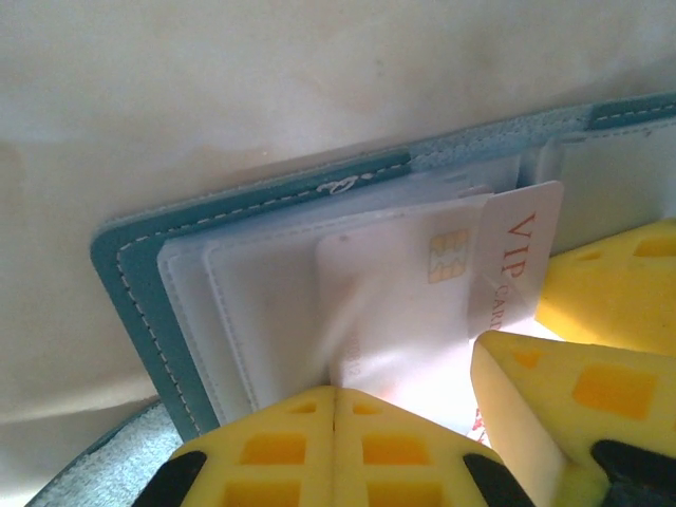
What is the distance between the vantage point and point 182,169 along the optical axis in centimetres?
6.8

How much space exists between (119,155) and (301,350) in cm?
4.7

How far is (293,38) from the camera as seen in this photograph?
2.55 inches

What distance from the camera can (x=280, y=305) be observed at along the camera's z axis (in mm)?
76

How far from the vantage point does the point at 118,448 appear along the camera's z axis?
0.086 m

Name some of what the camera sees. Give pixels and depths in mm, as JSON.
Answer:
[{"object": "open teal card holder", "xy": [137, 275], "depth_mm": 69}]

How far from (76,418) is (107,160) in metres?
0.055

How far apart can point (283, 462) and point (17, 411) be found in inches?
2.07

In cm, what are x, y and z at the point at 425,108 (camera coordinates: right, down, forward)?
(1.8, -2.8, 7.8)

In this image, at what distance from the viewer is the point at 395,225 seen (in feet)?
0.254

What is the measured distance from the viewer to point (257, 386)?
8.3 cm

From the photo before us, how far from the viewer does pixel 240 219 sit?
0.072m

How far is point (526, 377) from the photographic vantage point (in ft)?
0.230

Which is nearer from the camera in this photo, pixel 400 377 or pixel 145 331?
pixel 145 331

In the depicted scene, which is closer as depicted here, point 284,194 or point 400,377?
point 284,194

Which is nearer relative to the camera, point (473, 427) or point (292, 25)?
point (292, 25)

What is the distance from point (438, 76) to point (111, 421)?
9.6 cm

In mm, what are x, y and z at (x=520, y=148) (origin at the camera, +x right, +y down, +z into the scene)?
(39, -22, 85)
